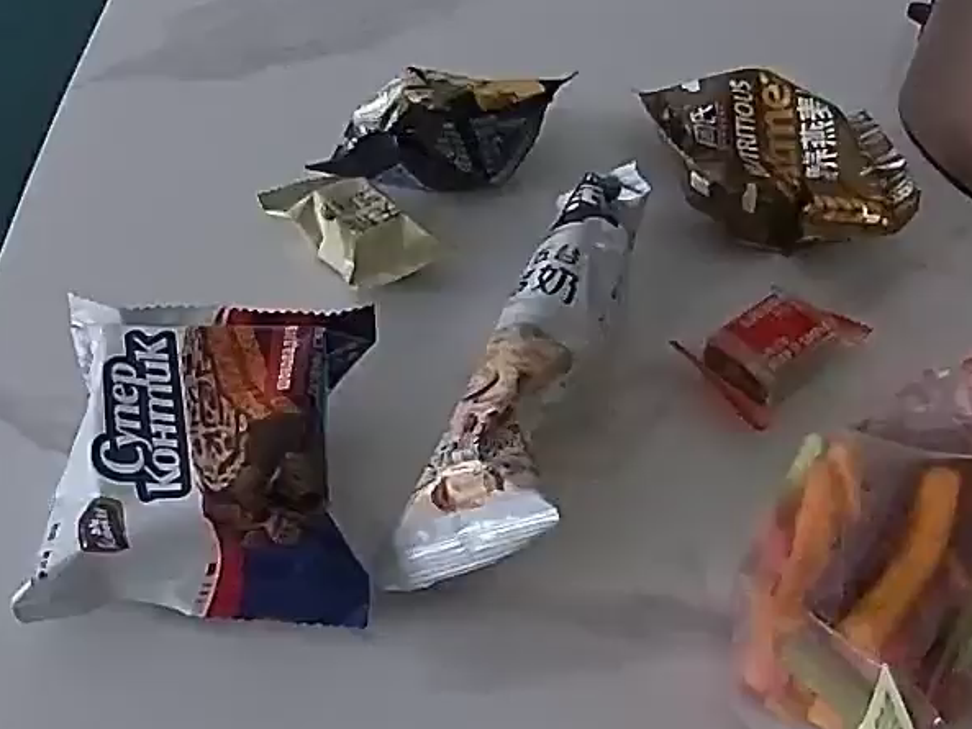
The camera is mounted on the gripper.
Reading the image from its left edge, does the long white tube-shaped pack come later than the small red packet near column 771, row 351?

no

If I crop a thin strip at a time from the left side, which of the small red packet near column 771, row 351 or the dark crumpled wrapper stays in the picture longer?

the small red packet

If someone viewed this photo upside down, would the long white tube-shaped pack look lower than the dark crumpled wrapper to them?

no

